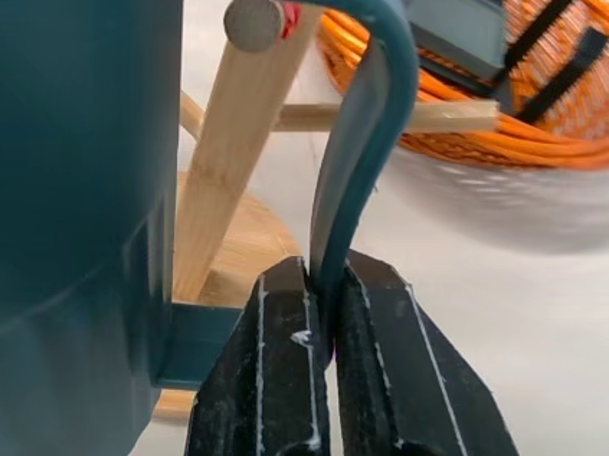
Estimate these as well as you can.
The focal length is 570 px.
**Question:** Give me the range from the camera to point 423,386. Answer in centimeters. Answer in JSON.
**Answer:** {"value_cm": 6.6}

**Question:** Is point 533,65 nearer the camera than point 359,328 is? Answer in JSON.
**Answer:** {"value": false}

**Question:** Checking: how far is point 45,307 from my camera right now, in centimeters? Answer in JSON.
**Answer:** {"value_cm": 6.9}

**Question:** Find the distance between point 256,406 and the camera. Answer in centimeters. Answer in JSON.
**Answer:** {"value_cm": 6.2}

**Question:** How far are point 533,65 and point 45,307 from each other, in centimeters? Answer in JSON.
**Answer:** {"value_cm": 38.7}

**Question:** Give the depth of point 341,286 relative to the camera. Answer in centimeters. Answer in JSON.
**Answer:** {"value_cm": 8.5}

